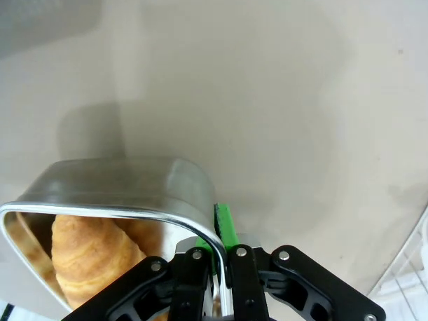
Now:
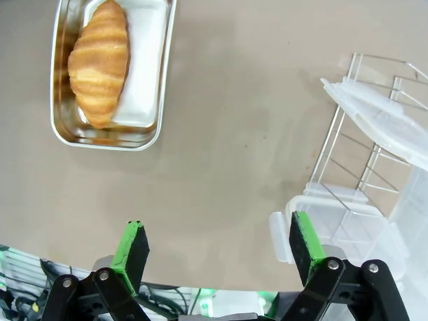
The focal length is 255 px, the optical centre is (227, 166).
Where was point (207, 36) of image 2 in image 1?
[250, 180]
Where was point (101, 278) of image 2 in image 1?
on the gripper
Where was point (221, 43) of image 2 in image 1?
[273, 185]
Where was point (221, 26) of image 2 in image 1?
[269, 162]
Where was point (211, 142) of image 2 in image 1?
hidden
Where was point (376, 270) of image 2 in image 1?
on the gripper
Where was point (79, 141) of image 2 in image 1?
hidden
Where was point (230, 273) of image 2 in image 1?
out of view
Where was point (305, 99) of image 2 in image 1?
[389, 215]
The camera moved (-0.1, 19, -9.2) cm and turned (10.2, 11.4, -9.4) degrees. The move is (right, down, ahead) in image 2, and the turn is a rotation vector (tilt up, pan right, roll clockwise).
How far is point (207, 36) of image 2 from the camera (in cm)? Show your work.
In image 1: (250, 180)
Lens distortion: too large to triangulate
Depth ≈ 26.6 cm
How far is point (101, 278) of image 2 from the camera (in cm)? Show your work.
In image 1: it moves with the camera, so can't triangulate
Depth ≈ 8.5 cm
